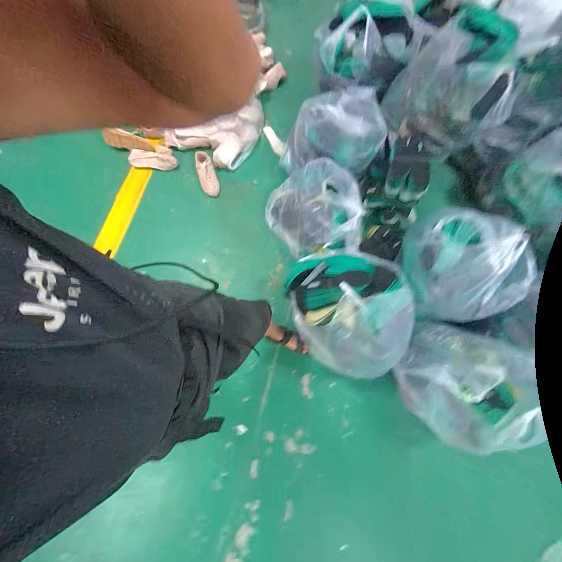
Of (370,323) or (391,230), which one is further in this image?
(391,230)

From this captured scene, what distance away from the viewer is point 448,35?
40.46 inches

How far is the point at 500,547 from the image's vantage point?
39.84 inches

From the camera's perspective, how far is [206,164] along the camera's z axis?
1.392 meters

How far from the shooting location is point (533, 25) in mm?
1205

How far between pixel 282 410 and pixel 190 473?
0.473 m

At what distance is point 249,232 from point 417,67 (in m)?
1.106

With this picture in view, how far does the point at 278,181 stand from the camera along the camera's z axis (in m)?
1.432

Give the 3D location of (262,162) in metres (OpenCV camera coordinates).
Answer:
(-0.112, -0.717, 1.461)

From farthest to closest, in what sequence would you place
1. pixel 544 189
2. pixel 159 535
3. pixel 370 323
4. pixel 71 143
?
pixel 71 143, pixel 544 189, pixel 159 535, pixel 370 323

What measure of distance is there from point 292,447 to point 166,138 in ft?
5.822

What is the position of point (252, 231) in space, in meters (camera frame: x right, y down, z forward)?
(-0.164, -0.290, 1.405)

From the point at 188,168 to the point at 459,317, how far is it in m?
1.594

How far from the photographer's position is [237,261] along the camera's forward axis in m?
1.358

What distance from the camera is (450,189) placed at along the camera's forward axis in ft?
4.744

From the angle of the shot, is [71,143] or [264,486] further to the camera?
[71,143]

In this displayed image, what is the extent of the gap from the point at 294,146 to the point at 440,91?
2.201 ft

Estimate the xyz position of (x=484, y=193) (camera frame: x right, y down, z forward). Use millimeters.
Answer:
(1113, -479, 1326)

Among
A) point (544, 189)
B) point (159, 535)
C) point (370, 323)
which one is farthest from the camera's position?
point (544, 189)

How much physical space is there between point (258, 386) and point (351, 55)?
1797 millimetres

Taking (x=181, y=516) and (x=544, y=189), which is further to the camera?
(x=544, y=189)

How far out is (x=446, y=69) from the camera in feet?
3.372

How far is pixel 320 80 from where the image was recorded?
1.429 m
